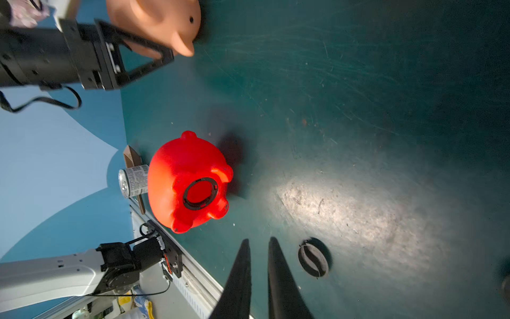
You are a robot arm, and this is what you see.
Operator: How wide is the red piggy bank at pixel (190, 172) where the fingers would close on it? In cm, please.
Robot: ~10.7 centimeters
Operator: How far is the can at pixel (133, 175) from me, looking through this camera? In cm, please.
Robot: ~46.1 centimeters
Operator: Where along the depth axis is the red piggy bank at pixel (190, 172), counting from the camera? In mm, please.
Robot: ~204 millimeters
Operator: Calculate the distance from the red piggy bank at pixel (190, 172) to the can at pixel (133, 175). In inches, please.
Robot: ~13.8 inches
